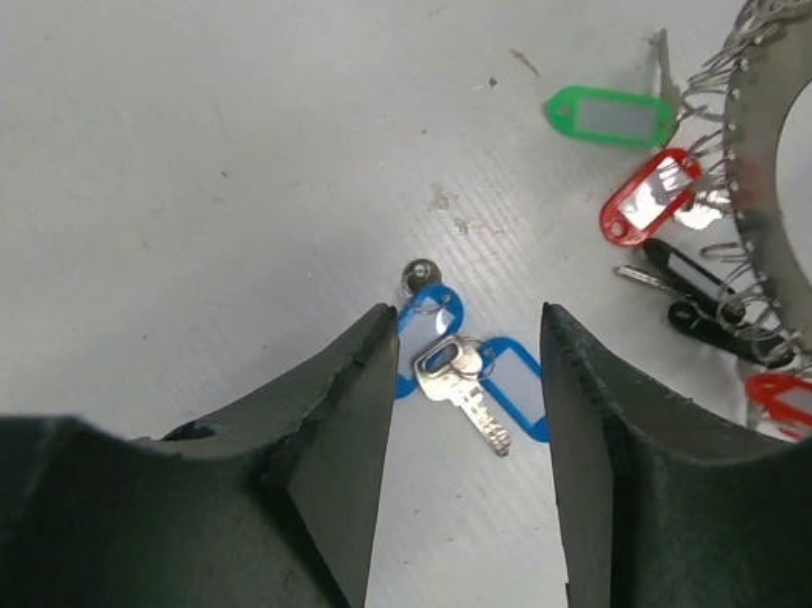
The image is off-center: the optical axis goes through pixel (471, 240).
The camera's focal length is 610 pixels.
Position of the blue-tagged key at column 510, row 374 w.r.t. the fingertips, camera axes x right, y up, z backward, in cm.
(1.5, -3.5, -9.1)
